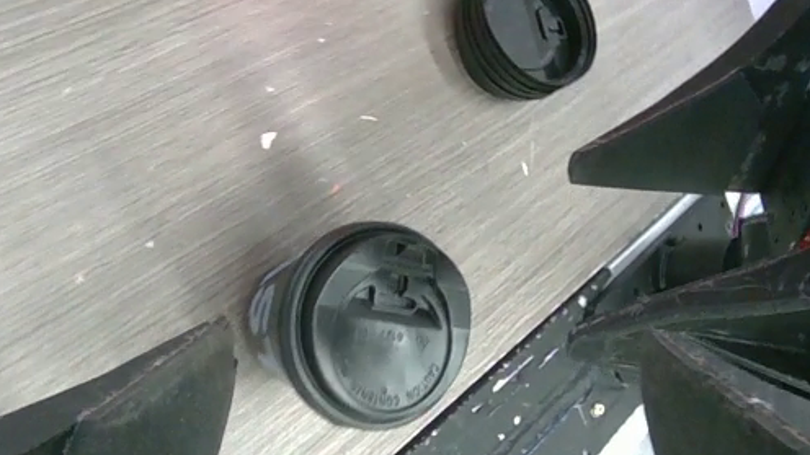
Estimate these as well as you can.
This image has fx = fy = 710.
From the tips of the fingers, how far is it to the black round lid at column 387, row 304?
147mm

